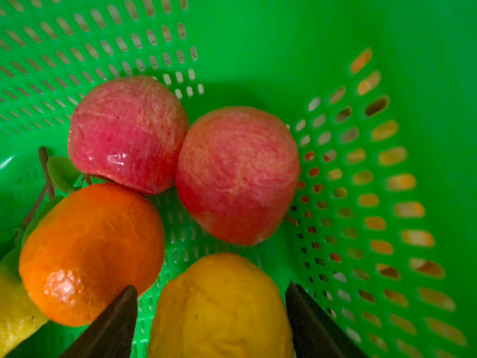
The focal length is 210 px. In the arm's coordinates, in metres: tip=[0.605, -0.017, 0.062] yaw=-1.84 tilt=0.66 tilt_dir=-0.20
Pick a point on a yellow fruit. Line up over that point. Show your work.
Yellow fruit: pixel (219, 322)
Going straight down, the gripper lands at: (210, 297)
Gap right in the picture ≈ 0.004 m
Gap up in the picture ≈ 0.001 m
Picture right, in the arm's axes = (cos(yaw), sin(yaw)) = (cos(-1.84), sin(-1.84)) = (-0.266, -0.964)
Picture up, in the arm's axes = (-sin(yaw), cos(yaw)) = (0.964, -0.266)
Move = gap right * picture right + gap up * picture up = 0.004 * (-0.266, -0.964) + 0.001 * (0.964, -0.266) = (0.000, -0.004) m
Target = tip + move = (0.605, -0.017) + (0.000, -0.004) = (0.605, -0.021) m
Distance to move = sqrt(0.000^2 + (-0.004)^2) = 0.004 m
Lined up to begin with (within 0.02 m)? 0.004 < 0.02, so yes
